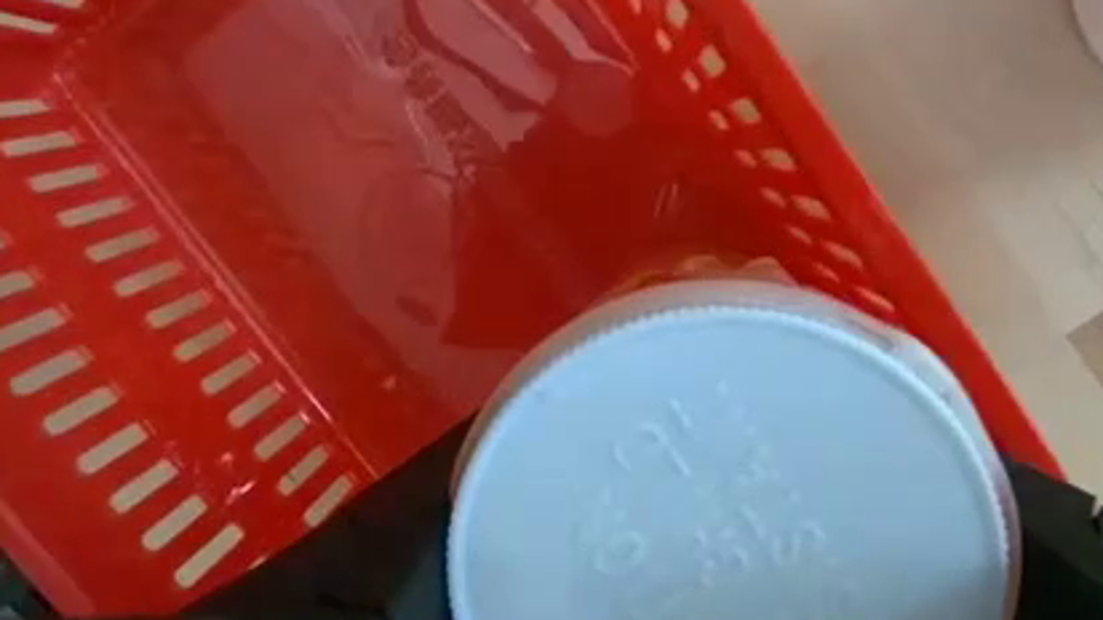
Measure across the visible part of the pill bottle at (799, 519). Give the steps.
True size ≈ 4.5 cm
Edge pixels: (452, 519), (1018, 519)
Size in pixels = 1018 - 452 = 566 px
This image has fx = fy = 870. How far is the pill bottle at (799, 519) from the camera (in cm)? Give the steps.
Depth = focal length × true size / size in pixels = 870 × 4.5 / 566 = 6.9 cm
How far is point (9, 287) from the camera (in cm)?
12.5
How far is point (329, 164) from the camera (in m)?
0.153
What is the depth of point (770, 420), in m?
0.067
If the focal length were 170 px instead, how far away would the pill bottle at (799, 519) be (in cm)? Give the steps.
Depth = focal length × true size / size in pixels = 170 × 4.5 / 566 = 1.4 cm
